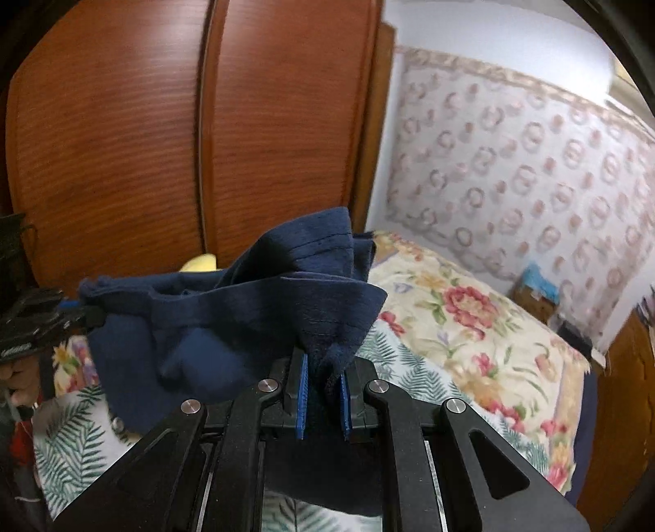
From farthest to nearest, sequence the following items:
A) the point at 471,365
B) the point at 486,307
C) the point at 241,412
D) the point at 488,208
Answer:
the point at 488,208 > the point at 486,307 > the point at 471,365 > the point at 241,412

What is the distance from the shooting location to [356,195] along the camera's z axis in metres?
1.20

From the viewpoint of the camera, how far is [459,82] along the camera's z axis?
1214 mm

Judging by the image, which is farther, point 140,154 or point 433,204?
point 433,204

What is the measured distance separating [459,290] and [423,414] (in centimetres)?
110.0

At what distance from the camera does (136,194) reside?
57.7 centimetres

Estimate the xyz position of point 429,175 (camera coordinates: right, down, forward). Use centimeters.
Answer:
(83.6, -73.7, 170.9)

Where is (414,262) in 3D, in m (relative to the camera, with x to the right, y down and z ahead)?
(0.442, -0.040, 1.128)

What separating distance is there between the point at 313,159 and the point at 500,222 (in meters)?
1.36

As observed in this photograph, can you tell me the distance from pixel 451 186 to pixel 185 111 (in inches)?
68.13

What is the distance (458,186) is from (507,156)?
0.46 m

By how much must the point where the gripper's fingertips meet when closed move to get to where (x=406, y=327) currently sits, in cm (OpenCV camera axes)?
(28.7, 14.9, 66.7)

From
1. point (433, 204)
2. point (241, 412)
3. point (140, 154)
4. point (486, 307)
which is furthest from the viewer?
point (433, 204)

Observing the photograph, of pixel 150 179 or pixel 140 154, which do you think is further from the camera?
pixel 150 179

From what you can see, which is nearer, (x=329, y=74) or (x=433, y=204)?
(x=329, y=74)

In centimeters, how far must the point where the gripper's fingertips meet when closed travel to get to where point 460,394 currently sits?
65.1

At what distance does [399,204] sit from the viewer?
2.00 m

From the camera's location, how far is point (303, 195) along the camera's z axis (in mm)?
997

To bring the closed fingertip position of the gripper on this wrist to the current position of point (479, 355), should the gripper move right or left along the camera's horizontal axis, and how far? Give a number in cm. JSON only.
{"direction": "right", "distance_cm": 54.3}

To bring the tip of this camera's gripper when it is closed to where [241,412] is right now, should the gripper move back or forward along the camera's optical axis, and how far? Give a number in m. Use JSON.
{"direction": "back", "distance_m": 0.063}

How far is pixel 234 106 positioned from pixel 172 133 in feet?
0.67

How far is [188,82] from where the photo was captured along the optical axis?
1.651 ft

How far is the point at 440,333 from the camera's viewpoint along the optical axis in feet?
2.55

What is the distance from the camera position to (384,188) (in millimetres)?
2054

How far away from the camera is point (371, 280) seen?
0.97 metres

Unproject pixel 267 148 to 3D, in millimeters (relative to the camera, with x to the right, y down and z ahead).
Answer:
(-179, -419, 778)

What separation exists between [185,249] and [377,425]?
87.5 centimetres
